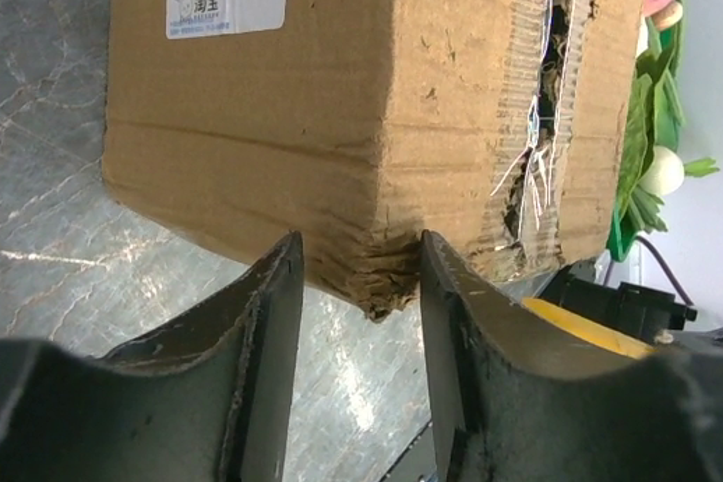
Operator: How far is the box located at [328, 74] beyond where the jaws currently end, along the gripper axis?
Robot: About 3 cm
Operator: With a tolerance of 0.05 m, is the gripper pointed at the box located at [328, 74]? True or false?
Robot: True
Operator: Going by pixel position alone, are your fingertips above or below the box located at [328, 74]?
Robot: Below
